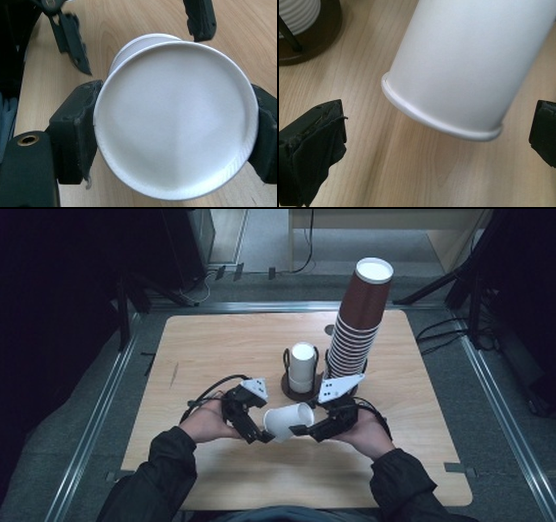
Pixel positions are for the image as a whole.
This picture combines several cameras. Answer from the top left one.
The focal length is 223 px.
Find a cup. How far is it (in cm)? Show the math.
Position in the image: (176, 131)
Opposite edges: (98, 94), (253, 145)
Span in the image = sqrt((253 - 98)^2 + (145 - 94)^2) = 163 px
True span: about 5.7 cm
Distance = focal length * true span / span in the image = 223 * 5.7 / 163 = 7.8 cm
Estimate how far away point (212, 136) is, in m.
0.079
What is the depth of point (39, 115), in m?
0.259
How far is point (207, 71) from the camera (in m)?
0.077
